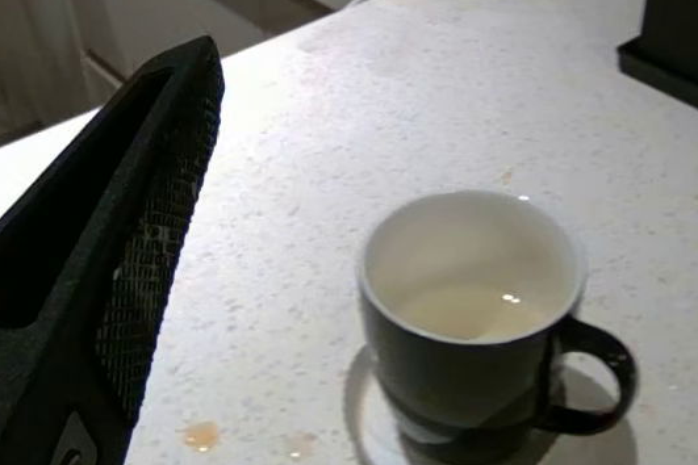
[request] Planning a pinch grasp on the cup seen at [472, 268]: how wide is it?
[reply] 0.085m
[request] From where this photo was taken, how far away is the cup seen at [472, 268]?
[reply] 0.380m
